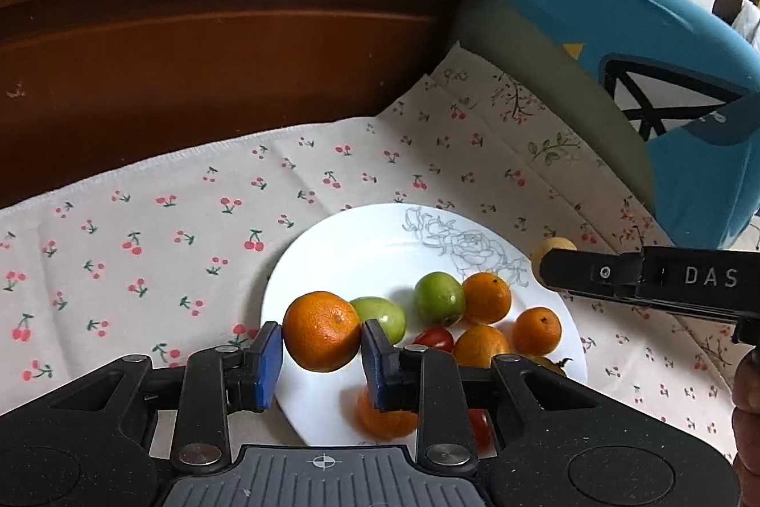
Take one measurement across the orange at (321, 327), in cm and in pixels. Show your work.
Real span ≈ 3.0 cm
Edges: (321, 291), (321, 371)
Span in the image = 371 − 291 = 80 px
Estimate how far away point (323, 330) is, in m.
0.146
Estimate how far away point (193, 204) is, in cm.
27.7
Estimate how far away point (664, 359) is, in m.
0.248
